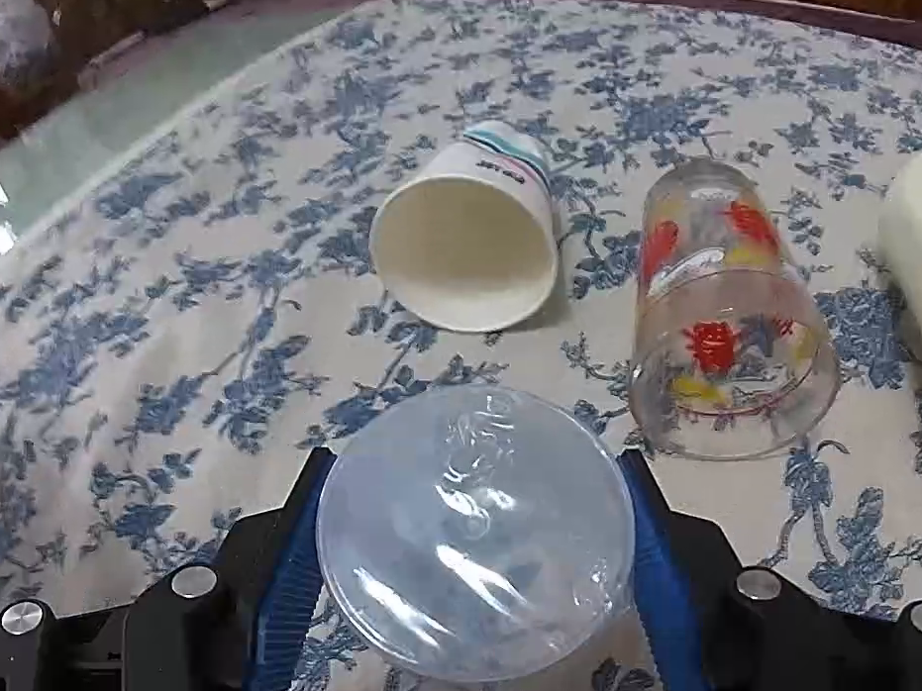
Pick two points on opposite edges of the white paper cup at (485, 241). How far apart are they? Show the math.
Actual size ≈ 7.0 cm
Edge pixels: (423, 168), (540, 306)
Size in pixels = √((540 − 423)² + (306 − 168)²) = 181 px
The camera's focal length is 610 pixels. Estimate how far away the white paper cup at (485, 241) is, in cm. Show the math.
Depth = focal length × actual size / size in pixels = 610 × 7.0 / 181 = 23.6 cm
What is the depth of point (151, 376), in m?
0.256
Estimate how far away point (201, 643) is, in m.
0.061
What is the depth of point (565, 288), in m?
0.263
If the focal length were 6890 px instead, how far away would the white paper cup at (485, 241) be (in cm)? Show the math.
Depth = focal length × actual size / size in pixels = 6890 × 7.0 / 181 = 266.5 cm
